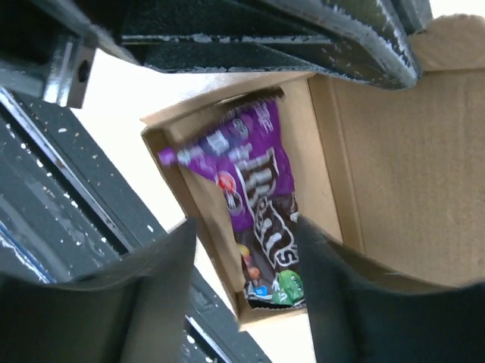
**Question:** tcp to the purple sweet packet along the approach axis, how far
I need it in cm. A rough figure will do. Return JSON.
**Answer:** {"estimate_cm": 2}

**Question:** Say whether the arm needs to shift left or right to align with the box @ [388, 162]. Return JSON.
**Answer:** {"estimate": "right"}

